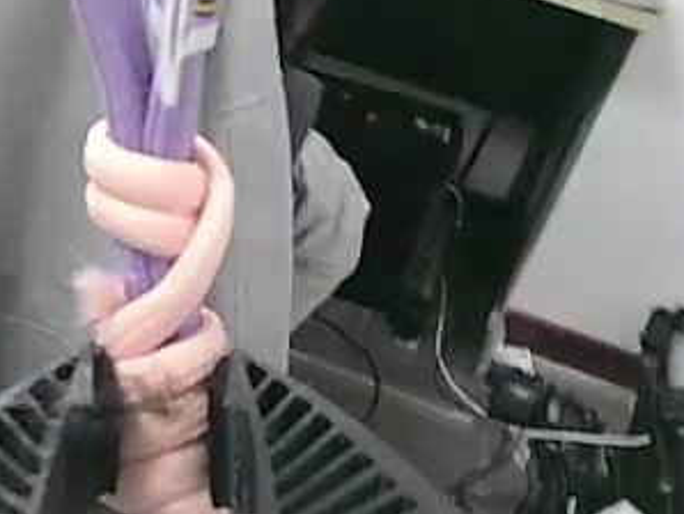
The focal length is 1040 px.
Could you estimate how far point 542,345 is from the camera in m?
1.698

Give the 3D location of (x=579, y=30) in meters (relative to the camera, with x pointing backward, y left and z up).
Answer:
(-1.468, -0.326, 0.313)

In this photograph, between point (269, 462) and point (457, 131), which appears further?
point (457, 131)

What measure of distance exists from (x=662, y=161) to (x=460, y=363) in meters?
0.417

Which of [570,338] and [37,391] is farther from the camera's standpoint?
[570,338]

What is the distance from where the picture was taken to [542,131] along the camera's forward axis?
1544 mm

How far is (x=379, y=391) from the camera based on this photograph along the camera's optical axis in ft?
5.053

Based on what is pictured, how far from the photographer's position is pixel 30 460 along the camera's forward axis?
104 mm

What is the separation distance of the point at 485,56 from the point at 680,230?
1.153 ft

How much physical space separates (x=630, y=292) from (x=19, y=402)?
151.2 centimetres

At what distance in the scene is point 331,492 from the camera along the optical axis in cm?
10.2

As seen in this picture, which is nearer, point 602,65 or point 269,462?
point 269,462

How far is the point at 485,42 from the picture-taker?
4.873ft

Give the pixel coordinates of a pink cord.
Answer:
(161, 226)

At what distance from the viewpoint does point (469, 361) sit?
1645 mm

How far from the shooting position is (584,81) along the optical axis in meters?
1.496

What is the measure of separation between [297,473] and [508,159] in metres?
1.496

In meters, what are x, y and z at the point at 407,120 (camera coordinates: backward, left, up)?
(-1.497, -0.093, 0.196)
